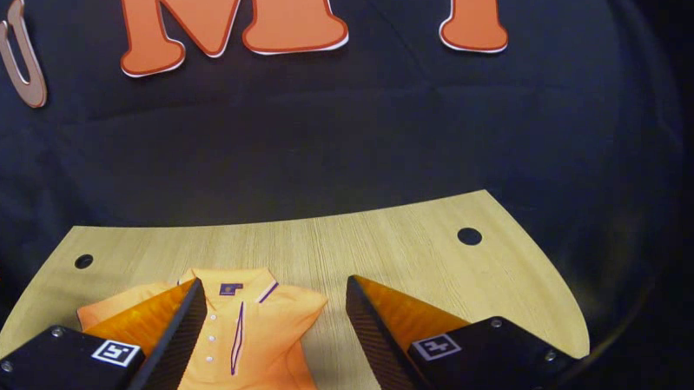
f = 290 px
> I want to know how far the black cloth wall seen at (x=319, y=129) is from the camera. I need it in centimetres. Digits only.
44.7
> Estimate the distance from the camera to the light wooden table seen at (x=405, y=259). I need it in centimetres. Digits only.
49.8
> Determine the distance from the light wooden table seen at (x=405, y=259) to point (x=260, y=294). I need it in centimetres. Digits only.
26.0
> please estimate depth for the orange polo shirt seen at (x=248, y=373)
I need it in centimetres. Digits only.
28.2
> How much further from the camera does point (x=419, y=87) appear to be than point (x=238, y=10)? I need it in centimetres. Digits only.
14.9
